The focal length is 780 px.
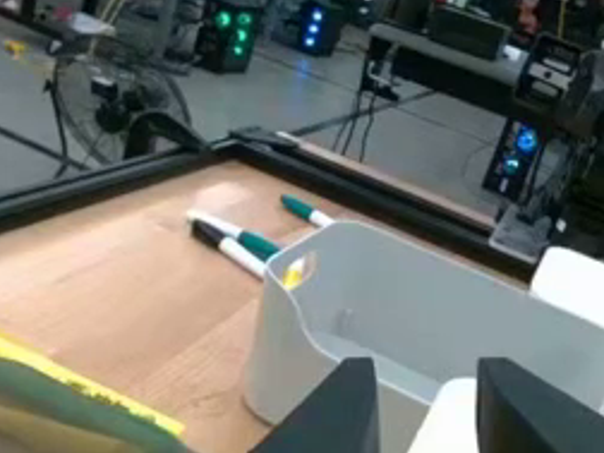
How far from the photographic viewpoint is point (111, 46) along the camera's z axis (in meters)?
3.413

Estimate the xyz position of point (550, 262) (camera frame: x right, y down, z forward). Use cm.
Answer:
(16.7, 2.4, 51.1)

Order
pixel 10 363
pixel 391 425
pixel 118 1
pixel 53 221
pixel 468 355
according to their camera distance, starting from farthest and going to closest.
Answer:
pixel 118 1
pixel 53 221
pixel 468 355
pixel 10 363
pixel 391 425

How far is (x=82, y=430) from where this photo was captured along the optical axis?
359mm

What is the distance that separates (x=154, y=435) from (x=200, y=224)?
0.855ft

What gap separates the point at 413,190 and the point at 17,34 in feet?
10.993

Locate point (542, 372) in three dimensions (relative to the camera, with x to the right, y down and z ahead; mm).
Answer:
(138, 84, 435)

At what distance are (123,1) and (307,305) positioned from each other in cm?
338.3

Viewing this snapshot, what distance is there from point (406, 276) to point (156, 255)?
0.187 m

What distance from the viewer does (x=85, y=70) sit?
273.5cm

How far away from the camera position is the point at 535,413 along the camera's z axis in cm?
8.3

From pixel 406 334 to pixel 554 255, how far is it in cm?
12.1

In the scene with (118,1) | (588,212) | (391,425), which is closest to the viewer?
(391,425)

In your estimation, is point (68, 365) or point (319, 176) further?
point (319, 176)

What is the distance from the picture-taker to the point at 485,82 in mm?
1100

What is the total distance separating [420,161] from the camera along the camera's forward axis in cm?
311.5

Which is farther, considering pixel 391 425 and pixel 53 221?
pixel 53 221

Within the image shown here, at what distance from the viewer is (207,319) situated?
493 millimetres

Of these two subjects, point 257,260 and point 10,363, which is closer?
point 10,363

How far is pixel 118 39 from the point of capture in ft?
11.324

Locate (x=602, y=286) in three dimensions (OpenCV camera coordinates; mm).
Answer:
(203, 40, 510)

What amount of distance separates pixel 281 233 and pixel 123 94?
2.080 meters

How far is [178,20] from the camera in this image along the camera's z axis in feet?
12.096
